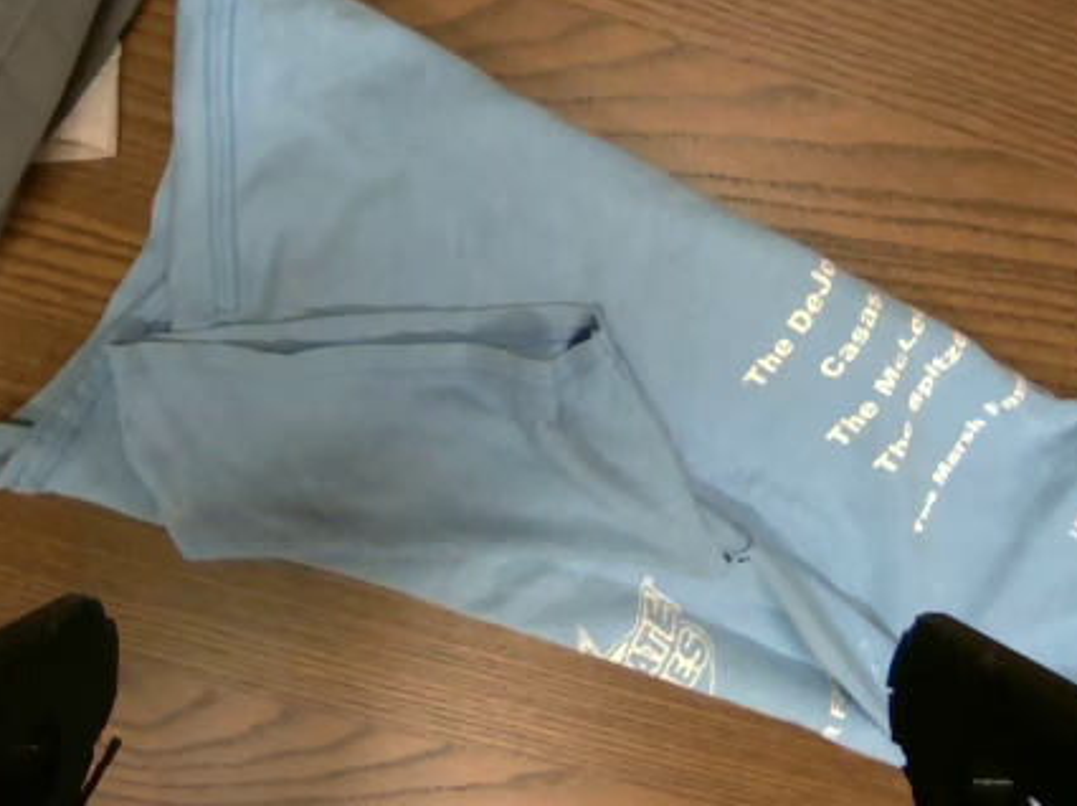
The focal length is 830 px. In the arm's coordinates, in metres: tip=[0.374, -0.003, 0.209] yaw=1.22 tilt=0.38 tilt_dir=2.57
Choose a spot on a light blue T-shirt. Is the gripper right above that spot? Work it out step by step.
Light blue T-shirt: pixel (465, 376)
Going straight down, the gripper lands at: (458, 395)
Gap right in the picture ≈ 0.003 m
Gap up in the picture ≈ 0.007 m
Picture right, in the arm's axes = (cos(yaw), sin(yaw)) = (cos(1.22), sin(1.22)) = (0.344, 0.939)
Picture up, in the arm's axes = (-sin(yaw), cos(yaw)) = (-0.939, 0.344)
Move = gap right * picture right + gap up * picture up = 0.003 * (0.344, 0.939) + 0.007 * (-0.939, 0.344) = (-0.006, 0.005) m
Target = tip + move = (0.374, -0.003) + (-0.006, 0.005) = (0.368, 0.002) m
Length of the move = sqrt((-0.006)^2 + 0.005^2) = 0.008 m
Lined up (within 0.02 m)? 0.008 < 0.02, so yes
